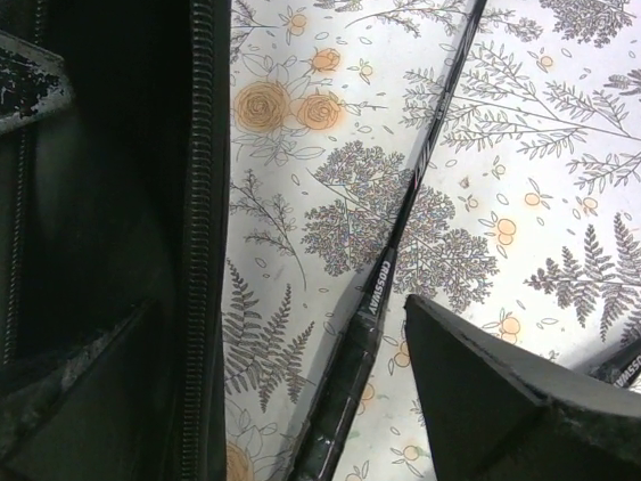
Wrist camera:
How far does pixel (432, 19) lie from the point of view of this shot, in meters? 0.347 meters or so.
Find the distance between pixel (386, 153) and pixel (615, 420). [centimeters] 28.0 centimeters
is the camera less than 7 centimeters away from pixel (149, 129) Nope.
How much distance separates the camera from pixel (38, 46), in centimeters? It's roughly 12.3 centimeters from the lens.
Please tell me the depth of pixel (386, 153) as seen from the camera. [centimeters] Pixel (386, 153) sits about 32.6 centimeters away.
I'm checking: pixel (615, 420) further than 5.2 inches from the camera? Nope.
